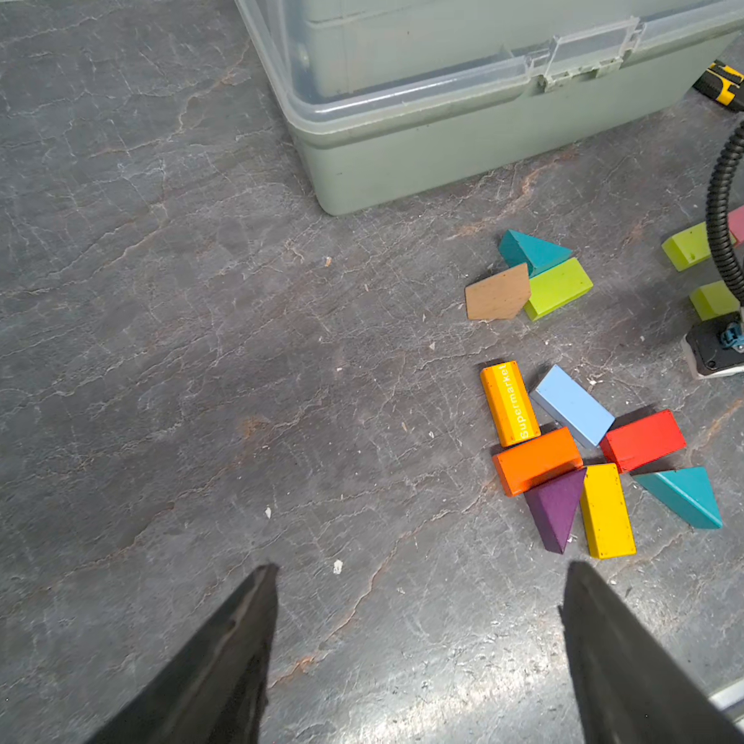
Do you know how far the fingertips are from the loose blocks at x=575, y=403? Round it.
roughly 10 in
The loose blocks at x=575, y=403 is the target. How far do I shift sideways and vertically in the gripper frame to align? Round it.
right 5 in, down 3 in
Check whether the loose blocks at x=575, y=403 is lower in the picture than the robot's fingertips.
no
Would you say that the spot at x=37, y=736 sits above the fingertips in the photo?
no
